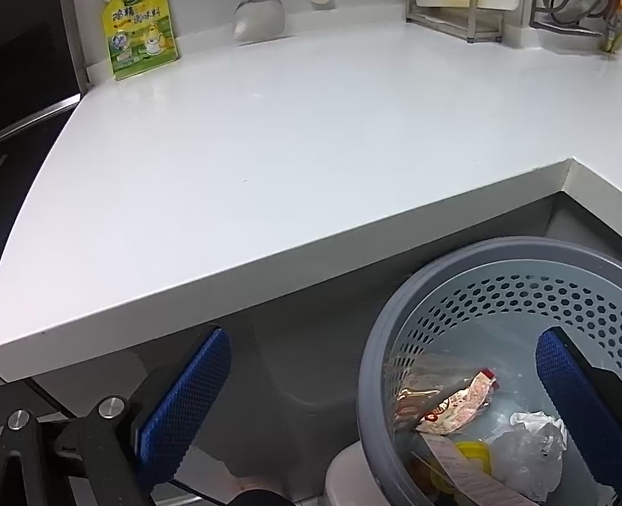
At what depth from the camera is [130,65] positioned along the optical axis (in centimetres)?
56.6

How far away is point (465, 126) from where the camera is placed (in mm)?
310

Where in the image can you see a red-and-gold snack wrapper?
[458,402]

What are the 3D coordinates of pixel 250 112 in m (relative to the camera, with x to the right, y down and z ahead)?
(-0.066, -0.140, 0.370)

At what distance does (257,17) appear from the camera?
56.9cm

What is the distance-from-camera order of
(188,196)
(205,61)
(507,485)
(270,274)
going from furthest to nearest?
(205,61), (507,485), (188,196), (270,274)

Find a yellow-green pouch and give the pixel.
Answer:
[140, 27]

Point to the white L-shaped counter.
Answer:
[290,154]

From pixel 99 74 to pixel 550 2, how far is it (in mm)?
810

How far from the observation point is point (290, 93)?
1.314ft

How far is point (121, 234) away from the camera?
24.5 centimetres

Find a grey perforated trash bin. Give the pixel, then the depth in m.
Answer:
[509,249], 0.285 m

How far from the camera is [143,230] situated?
9.65 inches

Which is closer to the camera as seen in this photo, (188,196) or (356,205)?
(356,205)

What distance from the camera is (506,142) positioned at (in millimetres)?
283

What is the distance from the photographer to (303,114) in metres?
0.353

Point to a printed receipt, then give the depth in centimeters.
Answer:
[484,484], 29.9 centimeters

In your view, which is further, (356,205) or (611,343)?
(611,343)

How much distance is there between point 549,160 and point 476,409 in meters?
0.293

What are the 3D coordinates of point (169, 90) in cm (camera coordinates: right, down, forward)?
(-20.4, -21.5, 46.8)

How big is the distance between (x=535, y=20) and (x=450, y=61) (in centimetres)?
24.8

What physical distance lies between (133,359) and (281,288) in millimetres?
122
